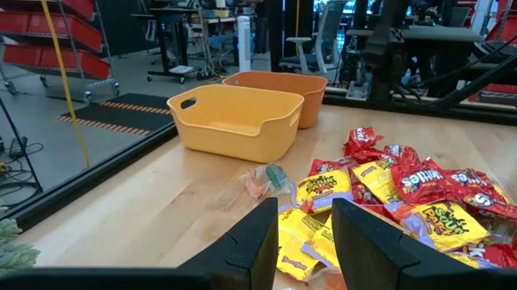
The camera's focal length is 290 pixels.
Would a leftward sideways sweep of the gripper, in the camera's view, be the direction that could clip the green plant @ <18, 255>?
yes
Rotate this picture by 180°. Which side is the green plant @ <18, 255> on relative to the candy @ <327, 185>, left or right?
right
